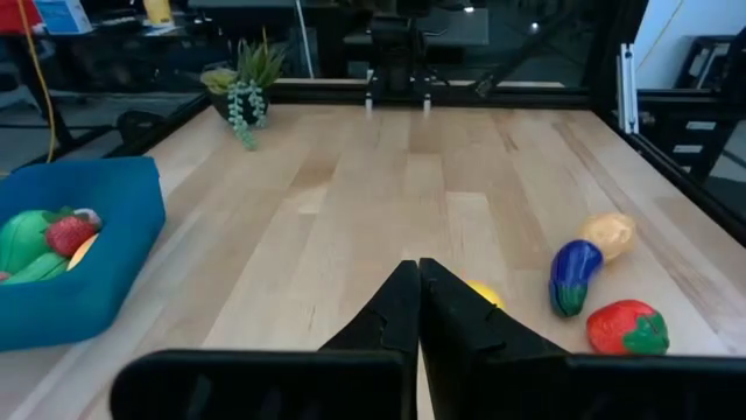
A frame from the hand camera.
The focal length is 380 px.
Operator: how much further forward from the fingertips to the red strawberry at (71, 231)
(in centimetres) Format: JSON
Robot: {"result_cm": 19.1}
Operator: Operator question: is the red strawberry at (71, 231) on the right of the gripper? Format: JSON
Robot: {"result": false}
